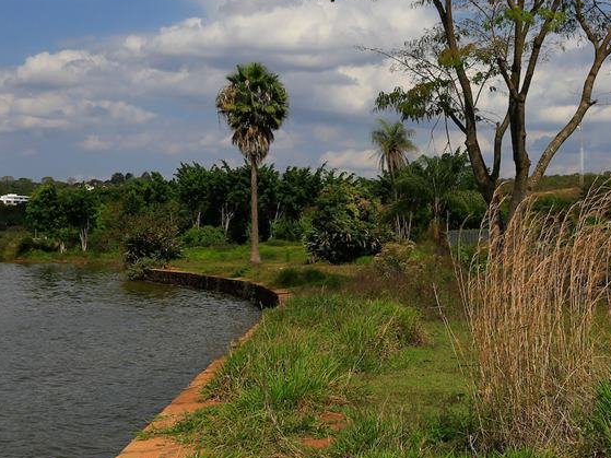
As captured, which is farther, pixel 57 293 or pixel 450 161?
pixel 450 161

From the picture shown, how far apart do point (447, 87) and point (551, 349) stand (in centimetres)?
1067

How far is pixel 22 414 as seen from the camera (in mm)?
8808

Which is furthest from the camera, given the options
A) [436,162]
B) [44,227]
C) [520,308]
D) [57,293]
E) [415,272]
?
[44,227]

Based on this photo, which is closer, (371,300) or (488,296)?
(488,296)

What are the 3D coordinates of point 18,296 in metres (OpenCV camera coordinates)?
(-9.00, 2.12, 25.34)

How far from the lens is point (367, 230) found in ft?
95.5

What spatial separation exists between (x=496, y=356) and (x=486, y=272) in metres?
0.54

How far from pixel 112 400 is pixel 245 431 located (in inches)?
176

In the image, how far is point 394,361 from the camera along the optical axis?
345 inches

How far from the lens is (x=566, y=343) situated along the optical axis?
16.8 ft

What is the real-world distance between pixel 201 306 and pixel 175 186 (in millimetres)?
34356

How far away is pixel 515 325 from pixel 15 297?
74.0ft

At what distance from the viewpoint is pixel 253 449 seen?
5168 millimetres

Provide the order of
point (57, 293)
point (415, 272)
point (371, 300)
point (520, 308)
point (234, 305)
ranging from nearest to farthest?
point (520, 308)
point (371, 300)
point (415, 272)
point (234, 305)
point (57, 293)

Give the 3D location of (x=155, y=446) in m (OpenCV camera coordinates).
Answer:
(-1.01, 1.47, 5.50)

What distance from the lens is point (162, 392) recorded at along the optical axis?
9956 mm

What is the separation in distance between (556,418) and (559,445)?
1.08ft

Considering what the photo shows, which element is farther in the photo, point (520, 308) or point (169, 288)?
point (169, 288)

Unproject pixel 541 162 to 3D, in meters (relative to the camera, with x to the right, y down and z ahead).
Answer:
(4.44, -1.25, 15.00)

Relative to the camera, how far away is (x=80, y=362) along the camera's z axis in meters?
12.4

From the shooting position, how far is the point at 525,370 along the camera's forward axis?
4842mm

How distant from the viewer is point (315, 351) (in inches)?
302
